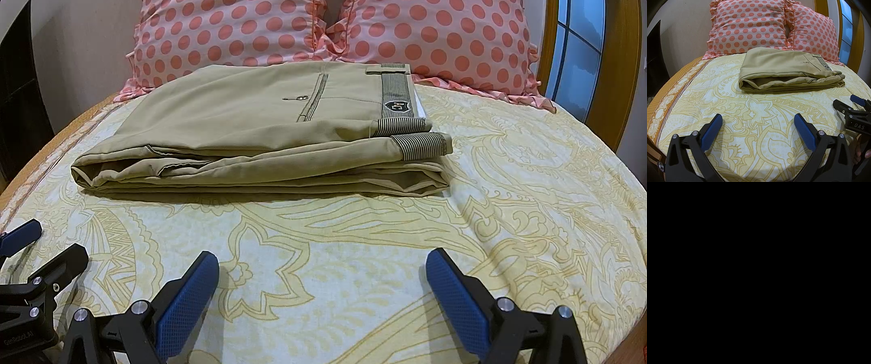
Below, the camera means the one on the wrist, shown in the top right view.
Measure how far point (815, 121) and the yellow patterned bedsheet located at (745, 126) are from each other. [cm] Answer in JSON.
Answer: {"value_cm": 10.3}
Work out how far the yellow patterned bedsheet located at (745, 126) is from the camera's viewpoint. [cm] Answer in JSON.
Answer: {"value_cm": 10.5}
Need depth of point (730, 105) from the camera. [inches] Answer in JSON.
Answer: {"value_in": 5.2}
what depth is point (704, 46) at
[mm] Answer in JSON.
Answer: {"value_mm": 464}
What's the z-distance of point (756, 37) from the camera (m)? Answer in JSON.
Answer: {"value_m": 0.364}
